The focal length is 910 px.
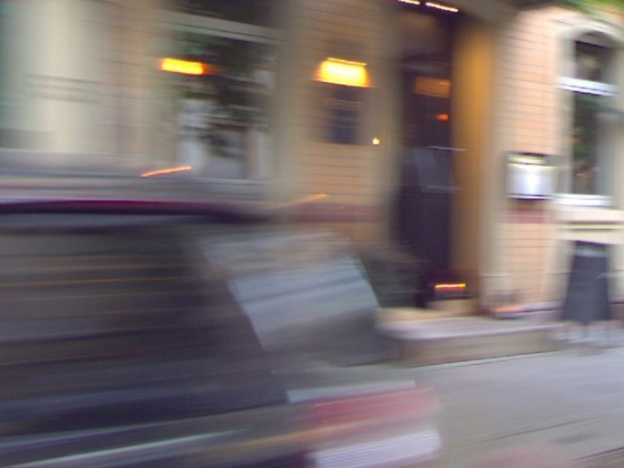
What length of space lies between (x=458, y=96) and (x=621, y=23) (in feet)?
7.17

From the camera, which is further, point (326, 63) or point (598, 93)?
point (598, 93)

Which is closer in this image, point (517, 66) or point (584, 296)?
point (584, 296)

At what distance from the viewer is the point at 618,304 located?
9.61 m

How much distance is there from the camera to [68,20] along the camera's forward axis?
619 centimetres

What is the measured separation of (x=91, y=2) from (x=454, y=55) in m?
3.92

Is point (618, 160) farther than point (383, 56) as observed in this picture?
Yes

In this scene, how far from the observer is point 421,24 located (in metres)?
8.70

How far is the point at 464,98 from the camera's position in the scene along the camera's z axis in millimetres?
8875

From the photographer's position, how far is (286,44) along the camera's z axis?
732 centimetres

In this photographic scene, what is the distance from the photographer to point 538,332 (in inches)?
313

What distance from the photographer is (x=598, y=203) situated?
31.8ft

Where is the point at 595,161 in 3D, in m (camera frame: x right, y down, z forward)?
(3.27, -0.81, 10.12)

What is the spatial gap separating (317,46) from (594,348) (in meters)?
3.60

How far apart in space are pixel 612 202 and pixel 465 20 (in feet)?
8.95

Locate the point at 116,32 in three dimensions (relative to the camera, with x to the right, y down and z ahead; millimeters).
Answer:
(-1358, -1372, 6508)

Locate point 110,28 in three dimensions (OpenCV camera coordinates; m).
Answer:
(-1.39, -1.39, 6.48)

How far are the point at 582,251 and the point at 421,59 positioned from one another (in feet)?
7.69

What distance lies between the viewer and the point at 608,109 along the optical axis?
32.1 ft

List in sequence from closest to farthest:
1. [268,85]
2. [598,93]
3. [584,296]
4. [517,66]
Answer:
[268,85] → [584,296] → [517,66] → [598,93]

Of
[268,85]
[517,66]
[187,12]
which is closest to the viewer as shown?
[187,12]

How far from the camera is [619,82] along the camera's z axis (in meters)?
9.82

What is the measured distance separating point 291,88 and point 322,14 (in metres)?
0.67
